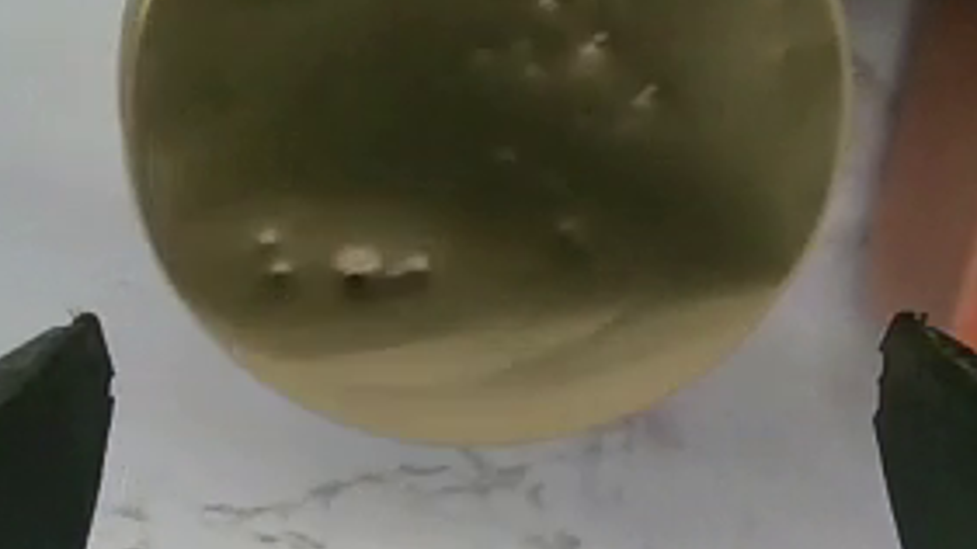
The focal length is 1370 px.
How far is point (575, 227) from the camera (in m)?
0.158
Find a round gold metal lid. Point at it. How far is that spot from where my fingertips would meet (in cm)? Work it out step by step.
Where the fingertips would meet: at (487, 381), depth ≈ 14.9 cm
Round gold metal lid: at (485, 67), depth ≈ 15.0 cm
Ahead = object depth − fingertip depth = 15.0 − 14.9 = 0.1 cm
Right of the fingertips ≈ 0.0 cm
Down from the fingertips ≈ -3.4 cm
Distance = √(ahead² + right² + down²) = √(0.1² + 0.0² + (-3.4)²) = 3.4 cm
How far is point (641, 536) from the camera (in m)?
0.254
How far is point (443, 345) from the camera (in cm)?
16.2
